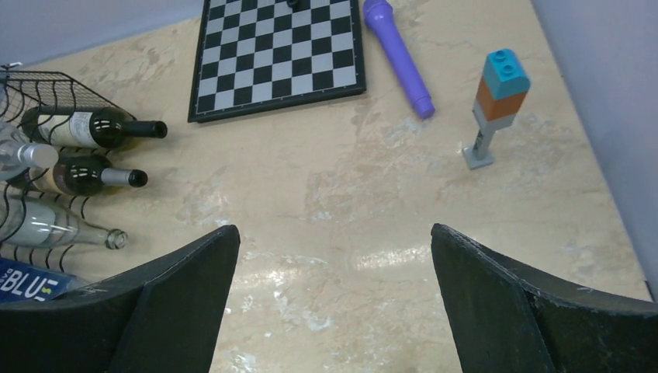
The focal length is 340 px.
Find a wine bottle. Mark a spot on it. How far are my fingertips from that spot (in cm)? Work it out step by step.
Where the fingertips would meet: pixel (330, 251), depth ≈ 14.8 cm
Wine bottle: pixel (99, 128), depth ≈ 55.8 cm
Ahead = object depth − fingertip depth = 55.8 − 14.8 = 41.0 cm
Right of the fingertips ≈ -39.2 cm
Down from the fingertips ≈ -13.1 cm
Straight-line distance = √(ahead² + right² + down²) = √(41.0² + (-39.2)² + (-13.1)²) = 58.2 cm
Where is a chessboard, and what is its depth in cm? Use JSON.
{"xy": [279, 54], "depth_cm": 58.9}
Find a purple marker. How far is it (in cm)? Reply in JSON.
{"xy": [419, 93], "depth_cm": 49.0}
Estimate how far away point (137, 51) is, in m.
0.713
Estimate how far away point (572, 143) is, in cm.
44.7
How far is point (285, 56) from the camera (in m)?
0.585
